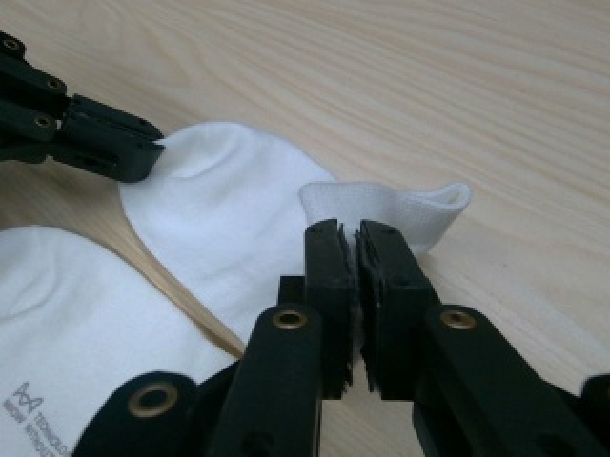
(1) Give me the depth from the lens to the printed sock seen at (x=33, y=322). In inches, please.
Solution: 6.5 in.
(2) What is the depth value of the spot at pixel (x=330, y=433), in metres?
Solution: 0.140 m.
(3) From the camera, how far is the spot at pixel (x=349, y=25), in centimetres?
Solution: 24.0 cm.
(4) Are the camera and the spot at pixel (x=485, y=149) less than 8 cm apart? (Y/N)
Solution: N.
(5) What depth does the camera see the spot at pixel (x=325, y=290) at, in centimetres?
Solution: 7.4 cm.
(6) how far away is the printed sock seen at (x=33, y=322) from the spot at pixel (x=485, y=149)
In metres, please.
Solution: 0.207 m.
